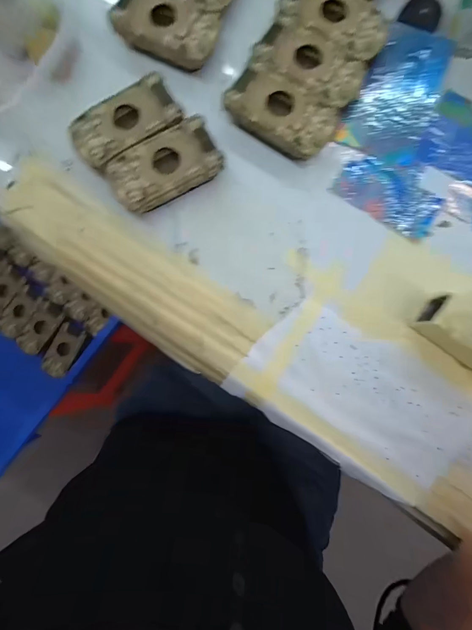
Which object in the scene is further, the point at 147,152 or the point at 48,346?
the point at 48,346

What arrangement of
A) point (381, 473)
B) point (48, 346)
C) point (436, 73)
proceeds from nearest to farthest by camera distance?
point (381, 473) → point (436, 73) → point (48, 346)

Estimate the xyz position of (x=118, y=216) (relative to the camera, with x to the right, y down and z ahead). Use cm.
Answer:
(-10.7, -8.9, 26.1)

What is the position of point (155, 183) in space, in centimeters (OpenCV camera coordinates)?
(-6.7, -11.0, 24.2)

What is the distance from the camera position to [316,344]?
251 millimetres

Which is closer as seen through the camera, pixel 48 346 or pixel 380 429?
pixel 380 429

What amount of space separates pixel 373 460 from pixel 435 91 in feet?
1.100

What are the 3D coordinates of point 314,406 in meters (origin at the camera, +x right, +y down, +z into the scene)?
(0.066, 0.078, 0.244)

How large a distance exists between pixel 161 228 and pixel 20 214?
130mm

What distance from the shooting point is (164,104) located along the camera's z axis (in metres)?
0.250

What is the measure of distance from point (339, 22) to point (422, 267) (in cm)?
22.7

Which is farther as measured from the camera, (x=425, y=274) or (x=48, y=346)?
(x=48, y=346)

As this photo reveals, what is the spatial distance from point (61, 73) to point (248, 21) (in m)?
0.186

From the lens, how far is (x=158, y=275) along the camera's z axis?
0.826ft

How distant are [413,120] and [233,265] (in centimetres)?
21.3

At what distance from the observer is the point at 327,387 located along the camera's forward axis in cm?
24.6

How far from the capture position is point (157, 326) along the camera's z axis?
0.251m

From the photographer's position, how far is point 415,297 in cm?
25.4

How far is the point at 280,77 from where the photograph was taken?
0.248m

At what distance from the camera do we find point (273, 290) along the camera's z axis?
25.6 centimetres

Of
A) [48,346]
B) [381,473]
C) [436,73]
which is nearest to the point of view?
[381,473]

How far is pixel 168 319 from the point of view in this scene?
248mm

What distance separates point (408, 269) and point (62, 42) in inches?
14.30
